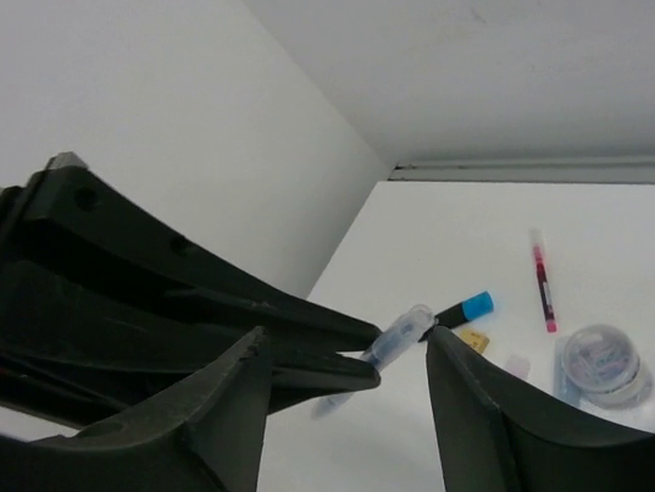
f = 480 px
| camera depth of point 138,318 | 0.152 meters |
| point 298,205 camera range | 0.893 meters |
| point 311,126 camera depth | 0.889 meters |
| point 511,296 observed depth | 0.541 meters |
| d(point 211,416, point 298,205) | 0.815 meters |
